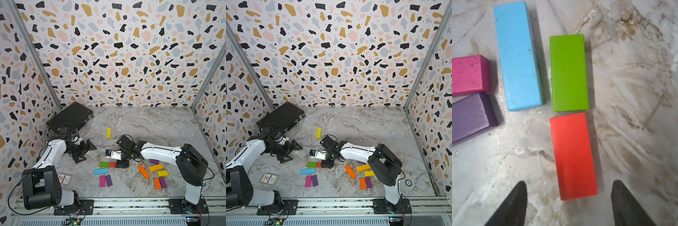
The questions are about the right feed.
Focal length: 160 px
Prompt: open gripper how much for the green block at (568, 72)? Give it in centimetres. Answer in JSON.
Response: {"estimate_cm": 2.9}

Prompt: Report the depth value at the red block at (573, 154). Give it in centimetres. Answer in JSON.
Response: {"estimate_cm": 12.6}

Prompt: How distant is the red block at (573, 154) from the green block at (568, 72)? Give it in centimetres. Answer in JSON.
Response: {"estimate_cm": 6.2}

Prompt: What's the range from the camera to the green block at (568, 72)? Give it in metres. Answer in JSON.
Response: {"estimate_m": 0.131}

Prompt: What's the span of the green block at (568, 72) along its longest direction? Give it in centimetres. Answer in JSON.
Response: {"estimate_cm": 5.9}

